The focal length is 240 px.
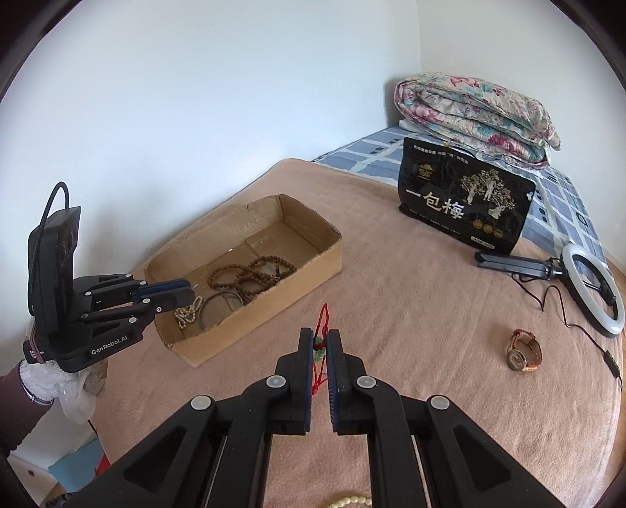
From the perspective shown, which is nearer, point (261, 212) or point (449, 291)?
point (449, 291)

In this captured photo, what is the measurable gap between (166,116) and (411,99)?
0.928 m

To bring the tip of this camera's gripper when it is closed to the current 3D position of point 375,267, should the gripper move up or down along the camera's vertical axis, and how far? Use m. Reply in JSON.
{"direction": "up", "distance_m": 0.041}

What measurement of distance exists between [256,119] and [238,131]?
0.191 feet

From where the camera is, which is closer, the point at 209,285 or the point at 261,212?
the point at 209,285

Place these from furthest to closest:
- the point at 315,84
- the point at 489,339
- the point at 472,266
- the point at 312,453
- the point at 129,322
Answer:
the point at 315,84 > the point at 472,266 > the point at 489,339 > the point at 312,453 > the point at 129,322

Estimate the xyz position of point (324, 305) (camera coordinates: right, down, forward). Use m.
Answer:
(0.012, 0.045, 0.314)

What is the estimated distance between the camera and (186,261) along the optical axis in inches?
13.88

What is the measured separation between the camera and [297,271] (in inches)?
10.79

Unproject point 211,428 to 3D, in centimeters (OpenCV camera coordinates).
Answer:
(-3.2, 4.9, 5.8)

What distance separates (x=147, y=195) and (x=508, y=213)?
646mm

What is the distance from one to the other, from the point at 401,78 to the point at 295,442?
137.1 cm

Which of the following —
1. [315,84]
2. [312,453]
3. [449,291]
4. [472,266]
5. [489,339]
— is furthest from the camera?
[315,84]

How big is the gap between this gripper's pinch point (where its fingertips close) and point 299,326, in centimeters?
17.0

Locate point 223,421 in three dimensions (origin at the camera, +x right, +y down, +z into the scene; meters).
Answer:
(-0.029, 0.048, 0.062)

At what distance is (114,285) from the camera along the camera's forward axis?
0.175 m

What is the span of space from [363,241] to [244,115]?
1.321 feet

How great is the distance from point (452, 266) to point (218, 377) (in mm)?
369

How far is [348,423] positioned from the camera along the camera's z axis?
64 millimetres

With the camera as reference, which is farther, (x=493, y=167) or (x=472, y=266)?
(x=472, y=266)

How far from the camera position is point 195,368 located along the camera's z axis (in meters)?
0.262

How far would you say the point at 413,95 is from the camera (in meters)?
0.752

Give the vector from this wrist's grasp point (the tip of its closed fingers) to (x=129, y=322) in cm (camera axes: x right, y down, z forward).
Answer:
(-13.9, 0.2, 0.8)

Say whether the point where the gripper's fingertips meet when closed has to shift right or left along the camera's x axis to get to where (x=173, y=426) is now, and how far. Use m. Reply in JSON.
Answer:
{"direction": "left", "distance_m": 0.044}

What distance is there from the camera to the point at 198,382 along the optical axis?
0.250 metres

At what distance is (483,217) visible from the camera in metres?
0.314

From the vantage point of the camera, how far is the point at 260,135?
0.521m
